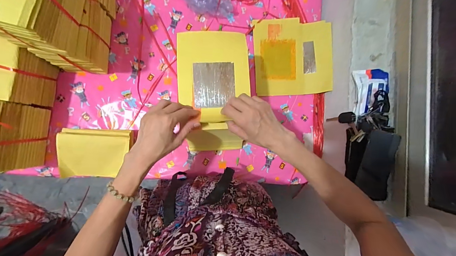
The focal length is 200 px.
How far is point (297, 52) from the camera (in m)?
0.657
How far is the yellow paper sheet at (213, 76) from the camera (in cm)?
43.4
